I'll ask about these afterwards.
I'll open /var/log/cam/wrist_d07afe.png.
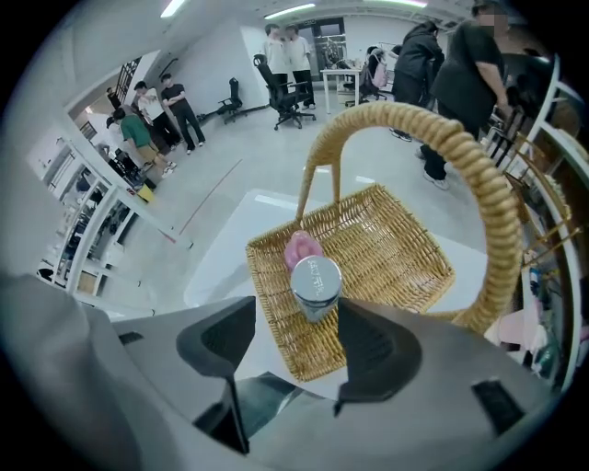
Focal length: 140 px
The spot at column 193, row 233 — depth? 1.11 m.
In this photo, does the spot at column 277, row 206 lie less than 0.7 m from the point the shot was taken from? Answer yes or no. Yes.
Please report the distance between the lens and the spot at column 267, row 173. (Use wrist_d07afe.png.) 1.31 m.
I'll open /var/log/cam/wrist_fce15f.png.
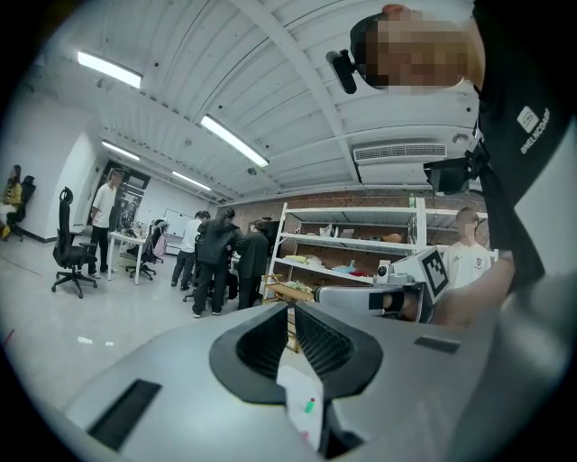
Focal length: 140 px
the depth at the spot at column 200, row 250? 1.68 m.
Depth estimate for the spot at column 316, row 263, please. 2.18 m.
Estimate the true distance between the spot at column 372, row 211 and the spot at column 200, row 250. 2.34 m.
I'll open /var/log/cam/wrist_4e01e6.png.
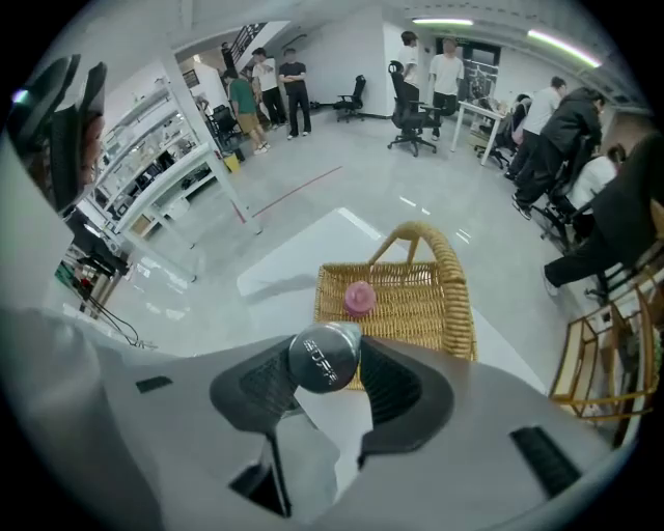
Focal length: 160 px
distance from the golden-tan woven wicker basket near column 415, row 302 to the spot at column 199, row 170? 3.51 m.
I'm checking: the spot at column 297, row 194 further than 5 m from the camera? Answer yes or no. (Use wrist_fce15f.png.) No.
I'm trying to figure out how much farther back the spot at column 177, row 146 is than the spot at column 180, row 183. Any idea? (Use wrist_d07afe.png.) 0.47 m.
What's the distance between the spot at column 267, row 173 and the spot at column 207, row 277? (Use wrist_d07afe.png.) 1.18 m.
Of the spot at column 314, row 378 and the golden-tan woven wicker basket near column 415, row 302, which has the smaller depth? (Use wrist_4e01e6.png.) The spot at column 314, row 378.
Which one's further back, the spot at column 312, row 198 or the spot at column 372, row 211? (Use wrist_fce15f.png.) The spot at column 312, row 198.
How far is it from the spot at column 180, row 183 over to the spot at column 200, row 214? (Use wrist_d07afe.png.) 1.11 m.
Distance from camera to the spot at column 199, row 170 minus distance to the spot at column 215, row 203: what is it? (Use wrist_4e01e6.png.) 0.29 m.
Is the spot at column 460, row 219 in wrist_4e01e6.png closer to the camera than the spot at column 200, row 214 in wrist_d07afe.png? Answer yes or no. Yes.
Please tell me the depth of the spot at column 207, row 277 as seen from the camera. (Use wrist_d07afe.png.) 0.39 m.
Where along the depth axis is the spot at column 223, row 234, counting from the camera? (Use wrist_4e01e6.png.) 1.35 m.
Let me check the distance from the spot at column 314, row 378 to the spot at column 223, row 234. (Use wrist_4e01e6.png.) 1.70 m.
